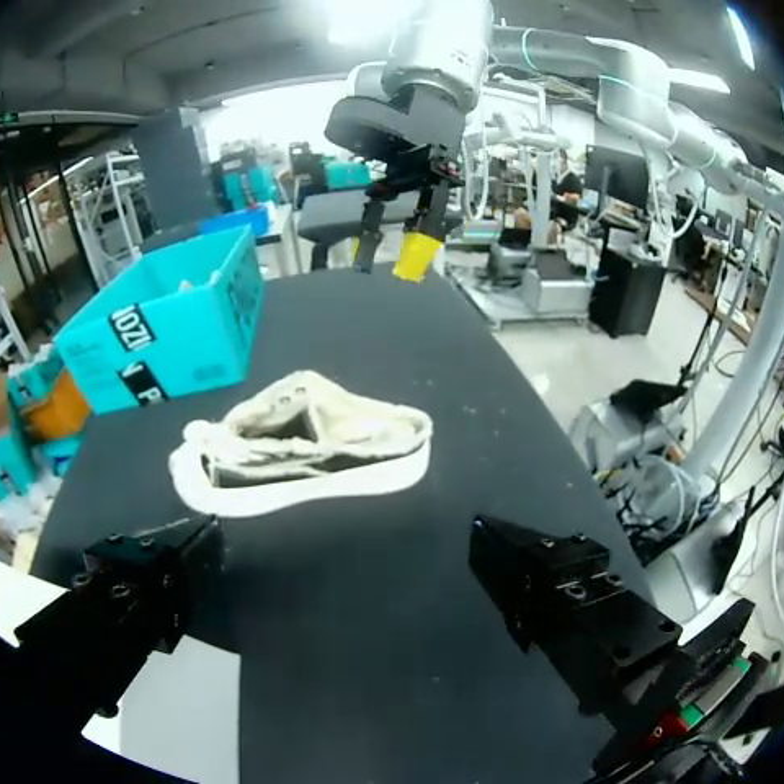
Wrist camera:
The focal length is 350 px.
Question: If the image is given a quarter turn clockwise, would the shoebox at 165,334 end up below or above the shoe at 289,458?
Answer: Above.

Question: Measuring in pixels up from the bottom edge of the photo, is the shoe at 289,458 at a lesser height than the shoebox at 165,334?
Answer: Yes.

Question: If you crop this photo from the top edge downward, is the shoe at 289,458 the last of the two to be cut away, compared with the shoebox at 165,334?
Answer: Yes.

